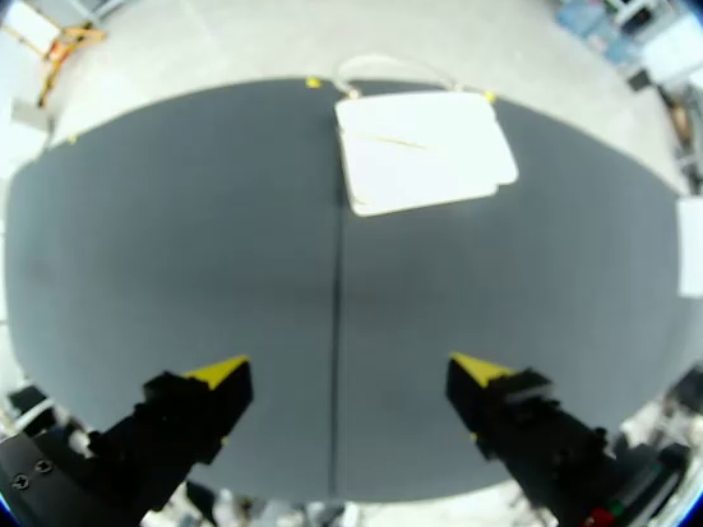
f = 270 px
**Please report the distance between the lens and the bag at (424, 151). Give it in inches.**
~10.4 inches

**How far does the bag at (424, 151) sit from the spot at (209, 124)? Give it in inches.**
~11.8 inches

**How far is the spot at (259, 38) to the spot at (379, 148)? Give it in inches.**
~56.8 inches

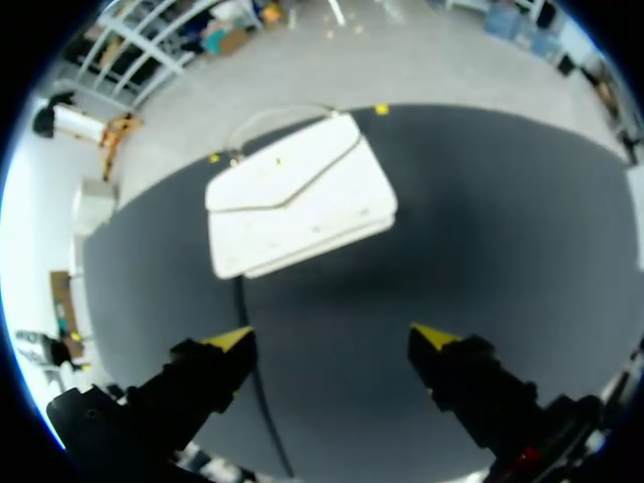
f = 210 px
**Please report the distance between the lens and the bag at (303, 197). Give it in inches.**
~7.7 inches

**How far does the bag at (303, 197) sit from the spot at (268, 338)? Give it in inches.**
~7.5 inches

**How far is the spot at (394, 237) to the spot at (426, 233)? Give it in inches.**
~1.5 inches

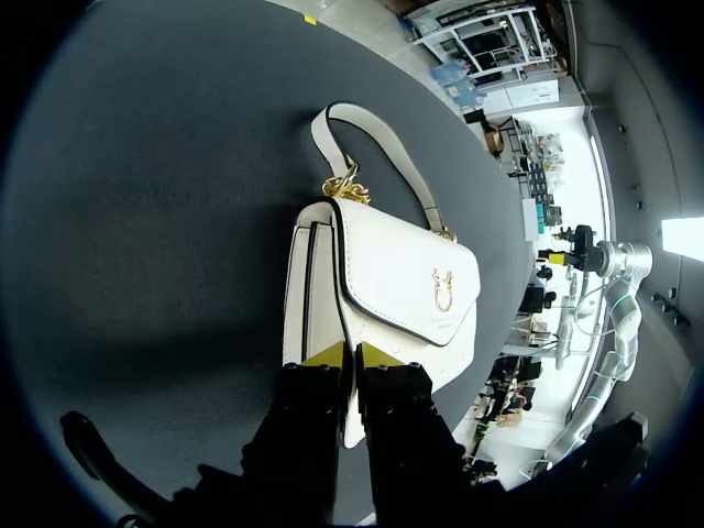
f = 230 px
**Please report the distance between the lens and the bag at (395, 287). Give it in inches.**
~5.3 inches

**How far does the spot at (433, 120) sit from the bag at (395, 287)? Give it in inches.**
~12.2 inches

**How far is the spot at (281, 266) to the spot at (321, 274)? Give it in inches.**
~1.1 inches

